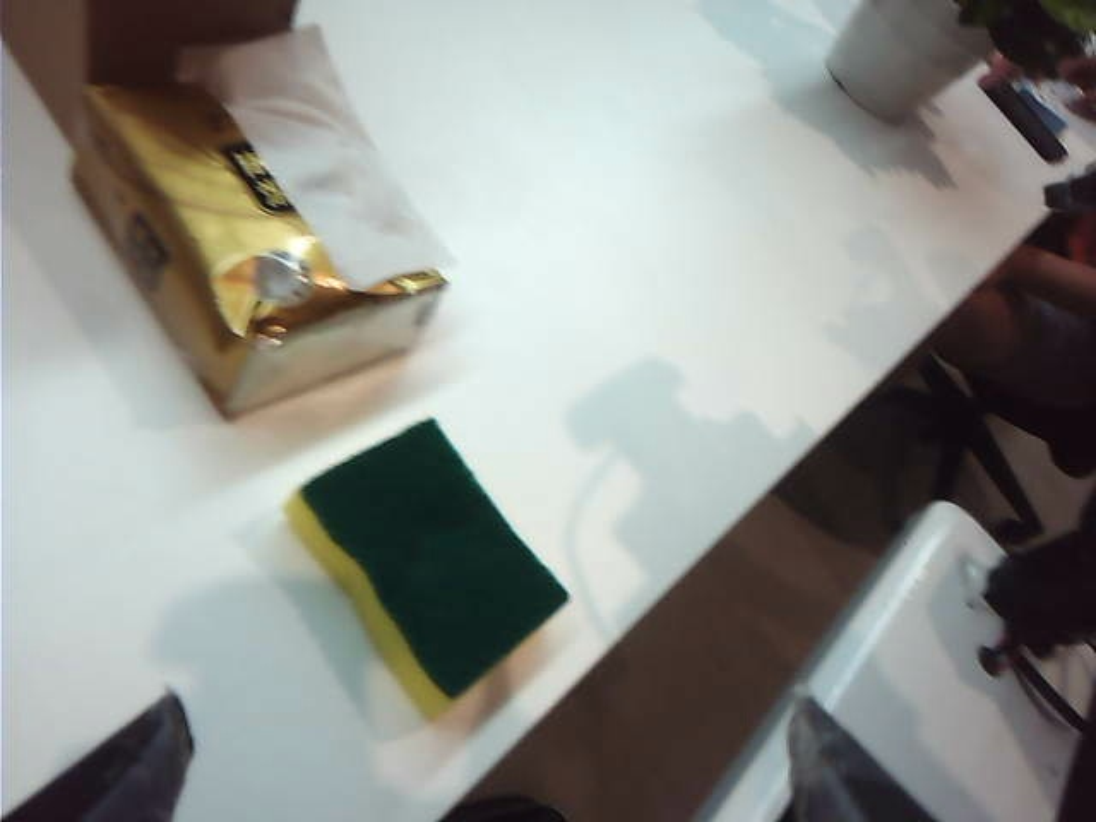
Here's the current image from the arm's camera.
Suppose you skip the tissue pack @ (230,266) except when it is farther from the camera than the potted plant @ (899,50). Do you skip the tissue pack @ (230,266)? yes
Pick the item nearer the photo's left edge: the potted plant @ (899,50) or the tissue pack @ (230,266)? the tissue pack
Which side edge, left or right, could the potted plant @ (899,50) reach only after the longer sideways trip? left
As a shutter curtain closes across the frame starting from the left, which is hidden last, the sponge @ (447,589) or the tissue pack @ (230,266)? the sponge
